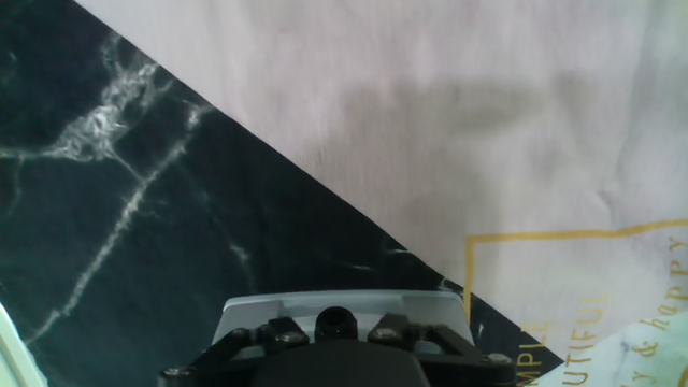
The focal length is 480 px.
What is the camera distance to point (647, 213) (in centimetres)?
30.4

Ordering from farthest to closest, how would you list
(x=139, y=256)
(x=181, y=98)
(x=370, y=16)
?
(x=139, y=256)
(x=181, y=98)
(x=370, y=16)

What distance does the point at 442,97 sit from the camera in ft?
0.895

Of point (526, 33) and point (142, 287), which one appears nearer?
point (526, 33)

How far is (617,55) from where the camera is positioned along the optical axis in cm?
25.9

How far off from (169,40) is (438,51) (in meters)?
0.144

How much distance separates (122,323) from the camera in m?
0.361

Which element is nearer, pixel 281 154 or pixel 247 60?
pixel 247 60

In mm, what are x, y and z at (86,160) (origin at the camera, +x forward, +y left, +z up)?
(297, 159, 17)

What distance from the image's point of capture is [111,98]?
0.912ft

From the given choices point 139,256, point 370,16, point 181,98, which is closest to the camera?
point 370,16

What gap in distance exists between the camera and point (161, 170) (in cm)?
29.9

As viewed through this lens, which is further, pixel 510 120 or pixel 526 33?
pixel 510 120

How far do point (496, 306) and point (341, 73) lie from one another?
0.647ft

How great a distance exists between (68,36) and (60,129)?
5.7cm

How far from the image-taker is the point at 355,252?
1.064ft

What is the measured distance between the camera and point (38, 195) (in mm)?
310

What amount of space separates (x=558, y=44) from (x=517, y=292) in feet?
0.550

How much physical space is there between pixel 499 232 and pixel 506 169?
0.148ft

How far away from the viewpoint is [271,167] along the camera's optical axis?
11.66 inches

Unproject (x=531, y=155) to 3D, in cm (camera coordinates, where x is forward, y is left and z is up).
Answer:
(28.8, -10.9, 2.0)

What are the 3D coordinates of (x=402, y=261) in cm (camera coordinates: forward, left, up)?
(32.7, -3.7, -4.9)

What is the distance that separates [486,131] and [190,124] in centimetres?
17.2
